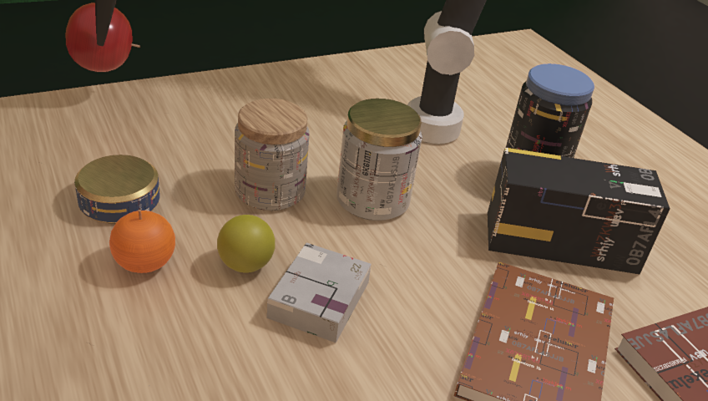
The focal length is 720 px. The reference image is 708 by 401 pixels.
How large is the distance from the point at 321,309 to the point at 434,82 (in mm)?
378

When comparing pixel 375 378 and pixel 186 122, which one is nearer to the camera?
pixel 375 378

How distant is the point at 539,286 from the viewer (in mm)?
721

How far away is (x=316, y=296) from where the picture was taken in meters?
0.665

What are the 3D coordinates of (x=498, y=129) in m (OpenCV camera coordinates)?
(0.197, -0.098, 0.992)

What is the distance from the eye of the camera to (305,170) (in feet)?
2.610

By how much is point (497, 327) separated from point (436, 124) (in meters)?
0.333

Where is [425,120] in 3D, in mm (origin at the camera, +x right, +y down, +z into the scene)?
(91, -102, 926)

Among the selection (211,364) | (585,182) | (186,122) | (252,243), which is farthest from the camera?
(186,122)

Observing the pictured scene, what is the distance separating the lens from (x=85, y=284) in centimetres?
68.6

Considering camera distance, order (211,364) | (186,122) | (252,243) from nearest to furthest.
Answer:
(211,364)
(252,243)
(186,122)

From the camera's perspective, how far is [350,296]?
0.669m

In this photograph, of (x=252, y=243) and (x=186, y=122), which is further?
(x=186, y=122)

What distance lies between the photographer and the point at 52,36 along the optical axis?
2567 millimetres

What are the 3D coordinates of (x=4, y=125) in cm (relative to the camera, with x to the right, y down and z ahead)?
(-42.5, -9.1, 88.2)

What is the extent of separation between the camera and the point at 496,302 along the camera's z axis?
0.696 metres

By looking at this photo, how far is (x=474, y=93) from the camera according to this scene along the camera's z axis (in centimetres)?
106.7

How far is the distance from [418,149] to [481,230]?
120mm

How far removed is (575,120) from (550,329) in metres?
0.247

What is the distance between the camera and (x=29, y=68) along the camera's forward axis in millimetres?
2374

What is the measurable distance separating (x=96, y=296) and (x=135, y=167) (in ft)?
0.538

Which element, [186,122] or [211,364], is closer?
[211,364]

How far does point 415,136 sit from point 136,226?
29.3 centimetres
